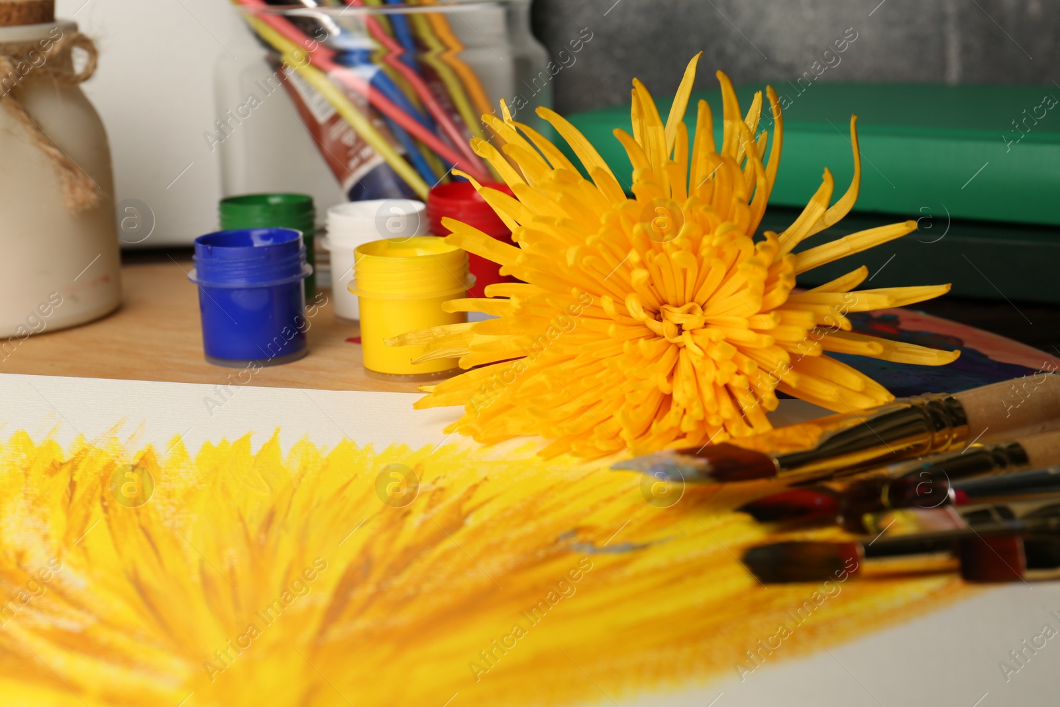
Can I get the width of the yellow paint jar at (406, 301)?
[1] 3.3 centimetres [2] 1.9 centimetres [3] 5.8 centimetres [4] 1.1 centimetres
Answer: 1
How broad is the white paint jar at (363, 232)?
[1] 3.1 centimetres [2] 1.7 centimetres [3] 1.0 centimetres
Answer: 1
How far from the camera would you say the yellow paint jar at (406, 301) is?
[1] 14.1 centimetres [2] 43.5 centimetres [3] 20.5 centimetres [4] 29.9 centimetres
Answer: 2
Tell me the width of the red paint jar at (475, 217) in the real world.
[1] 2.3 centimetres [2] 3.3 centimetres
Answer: 2
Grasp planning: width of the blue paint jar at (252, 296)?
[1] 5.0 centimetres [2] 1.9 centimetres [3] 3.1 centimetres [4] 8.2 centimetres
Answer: 3
